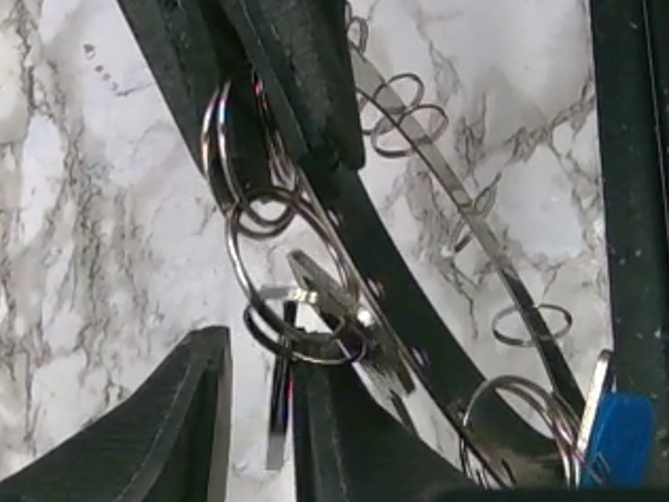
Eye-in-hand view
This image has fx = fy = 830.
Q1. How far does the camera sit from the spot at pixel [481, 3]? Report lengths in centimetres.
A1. 44.6 centimeters

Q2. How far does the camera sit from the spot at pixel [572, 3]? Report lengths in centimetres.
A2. 43.7 centimeters

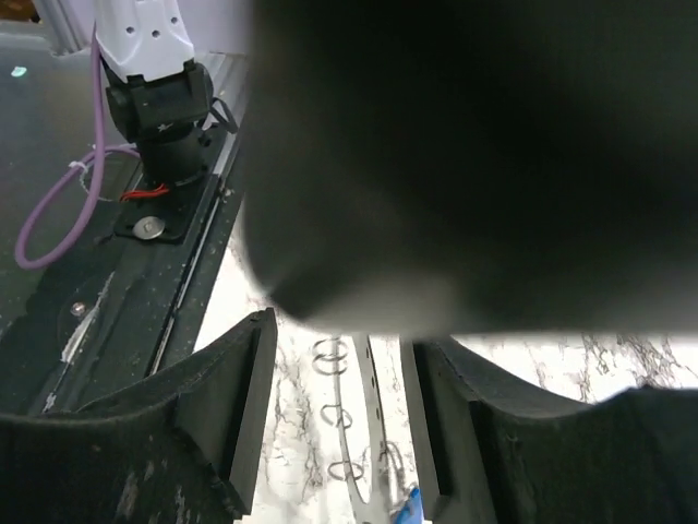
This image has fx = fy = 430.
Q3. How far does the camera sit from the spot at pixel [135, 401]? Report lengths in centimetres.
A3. 7.3 centimeters

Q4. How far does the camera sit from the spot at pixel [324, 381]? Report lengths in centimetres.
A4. 34.7 centimeters

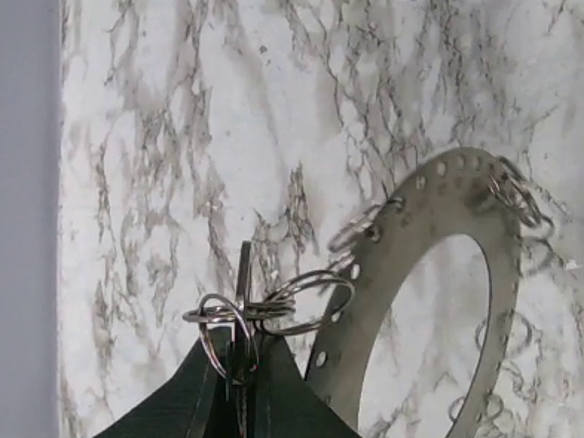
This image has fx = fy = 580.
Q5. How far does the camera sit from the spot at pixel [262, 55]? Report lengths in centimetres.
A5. 49.4 centimeters

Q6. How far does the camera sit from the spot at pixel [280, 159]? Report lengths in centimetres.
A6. 48.1 centimeters

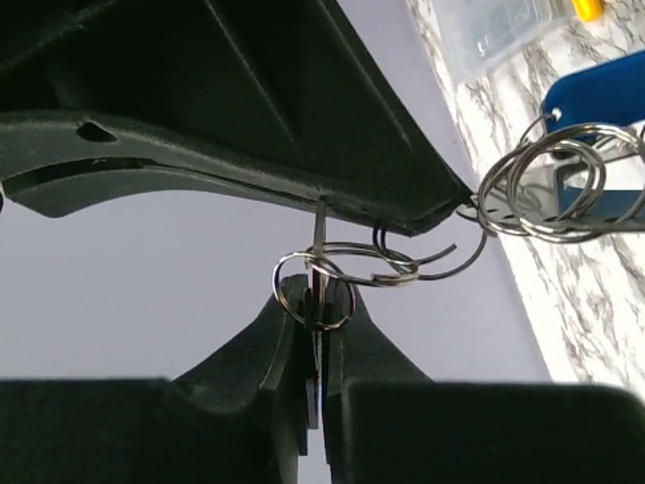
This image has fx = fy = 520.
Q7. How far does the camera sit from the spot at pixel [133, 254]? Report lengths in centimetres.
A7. 70.5 centimeters

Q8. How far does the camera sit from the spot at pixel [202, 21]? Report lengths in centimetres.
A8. 12.2 centimeters

